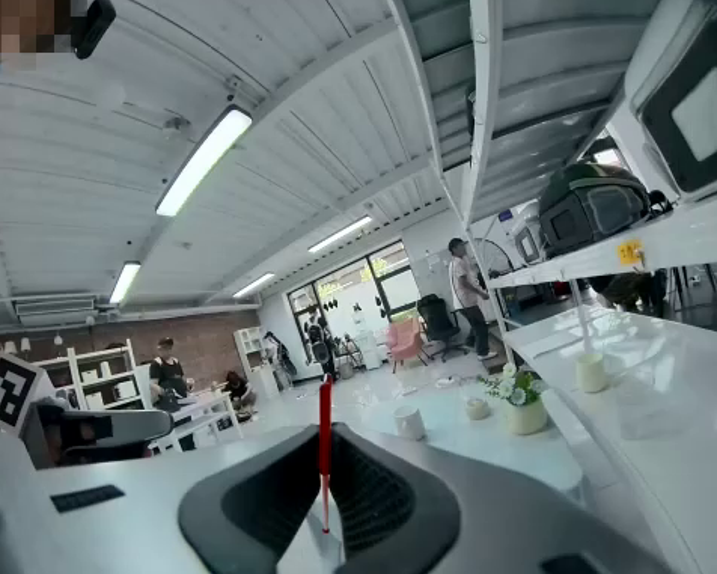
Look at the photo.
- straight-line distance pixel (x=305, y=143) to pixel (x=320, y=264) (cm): 313
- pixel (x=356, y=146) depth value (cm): 244
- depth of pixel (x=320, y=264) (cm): 507
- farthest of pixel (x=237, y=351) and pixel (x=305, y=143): pixel (x=237, y=351)
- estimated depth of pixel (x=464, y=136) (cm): 122
